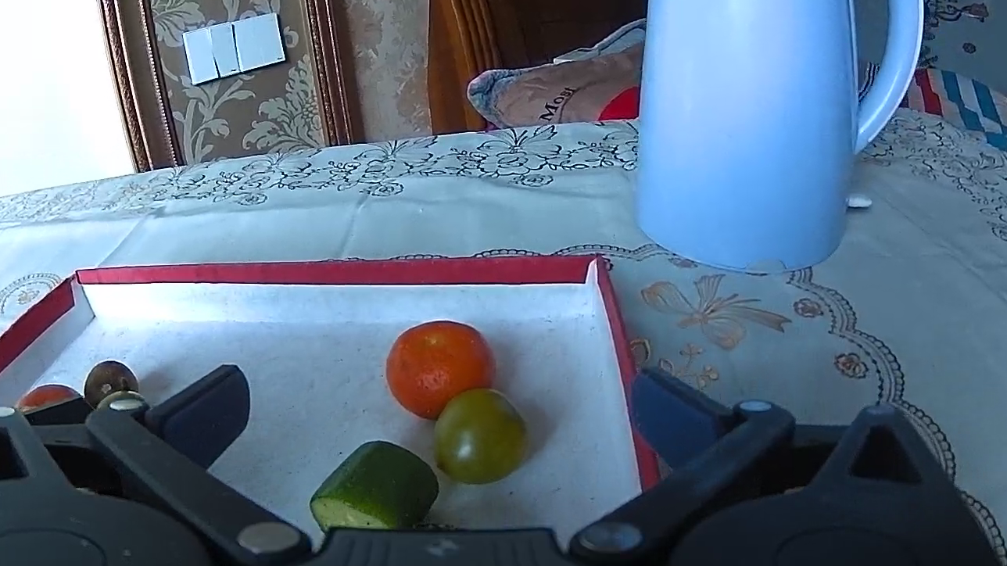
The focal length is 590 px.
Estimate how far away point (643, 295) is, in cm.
29.9
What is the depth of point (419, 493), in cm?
17.1
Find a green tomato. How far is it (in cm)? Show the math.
Position in the image: (481, 435)
Edge pixels: (434, 436), (528, 436)
Apparent size = 528 - 434 = 94 px
Actual size ~ 3.3 cm
Depth = focal length * actual size / apparent size = 590 * 3.3 / 94 = 20.7 cm
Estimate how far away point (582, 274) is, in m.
0.280
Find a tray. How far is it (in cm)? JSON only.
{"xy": [333, 274], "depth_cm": 30.1}
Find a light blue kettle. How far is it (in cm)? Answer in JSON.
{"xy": [755, 86], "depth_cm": 28.0}
